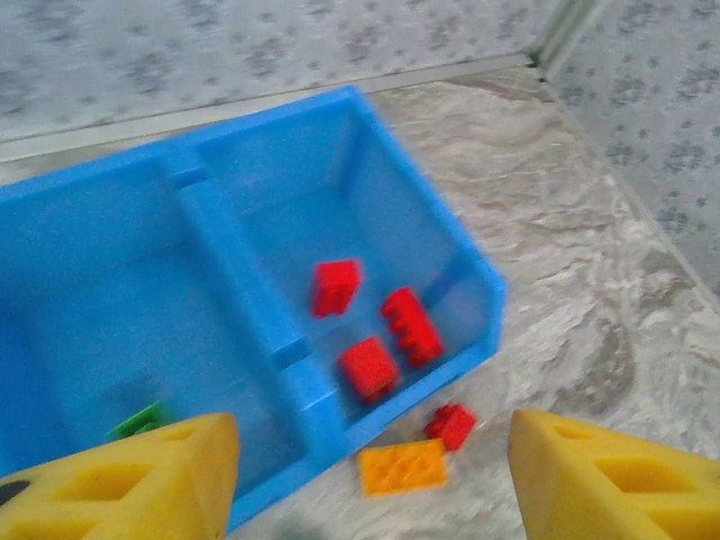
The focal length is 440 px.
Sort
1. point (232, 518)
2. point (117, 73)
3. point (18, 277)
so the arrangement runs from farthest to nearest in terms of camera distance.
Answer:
point (117, 73)
point (18, 277)
point (232, 518)

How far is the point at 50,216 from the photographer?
0.921 feet

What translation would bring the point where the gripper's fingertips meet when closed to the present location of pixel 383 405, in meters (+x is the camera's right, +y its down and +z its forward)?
(0.011, 0.059, 0.216)

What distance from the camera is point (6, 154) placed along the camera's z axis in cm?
39.8

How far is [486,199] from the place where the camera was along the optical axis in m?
0.486

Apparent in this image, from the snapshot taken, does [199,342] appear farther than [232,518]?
Yes

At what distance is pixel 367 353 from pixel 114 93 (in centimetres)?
34.4

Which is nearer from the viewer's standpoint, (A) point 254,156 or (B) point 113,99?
(A) point 254,156

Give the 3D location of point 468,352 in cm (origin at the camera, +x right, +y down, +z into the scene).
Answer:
(7.9, 6.3, 33.9)

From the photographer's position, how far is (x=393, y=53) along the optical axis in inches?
21.21

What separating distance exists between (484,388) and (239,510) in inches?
8.86

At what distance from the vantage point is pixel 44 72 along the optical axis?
372mm

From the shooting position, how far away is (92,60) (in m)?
0.381

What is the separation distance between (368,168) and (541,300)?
8.74 inches

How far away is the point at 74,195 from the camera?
278mm

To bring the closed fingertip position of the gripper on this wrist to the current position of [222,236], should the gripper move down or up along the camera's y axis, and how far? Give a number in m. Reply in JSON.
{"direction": "up", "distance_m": 0.056}

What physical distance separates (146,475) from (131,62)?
438 millimetres

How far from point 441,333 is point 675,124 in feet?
1.406

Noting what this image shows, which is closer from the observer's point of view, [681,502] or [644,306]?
[681,502]

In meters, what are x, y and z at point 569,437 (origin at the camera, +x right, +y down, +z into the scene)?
(0.036, 0.029, 0.077)

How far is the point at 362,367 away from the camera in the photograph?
33.7 cm

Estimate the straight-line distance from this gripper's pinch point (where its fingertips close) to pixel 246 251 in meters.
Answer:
0.202

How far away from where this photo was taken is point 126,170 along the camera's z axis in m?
0.285

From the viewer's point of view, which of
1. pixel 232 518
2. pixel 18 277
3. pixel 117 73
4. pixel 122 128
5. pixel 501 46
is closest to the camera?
pixel 232 518

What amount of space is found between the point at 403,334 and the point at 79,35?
365 millimetres

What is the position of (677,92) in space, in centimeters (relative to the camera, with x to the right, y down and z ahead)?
(38.0, -21.6, 53.0)

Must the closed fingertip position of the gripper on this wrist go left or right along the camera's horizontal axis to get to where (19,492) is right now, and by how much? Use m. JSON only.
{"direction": "left", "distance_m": 0.050}
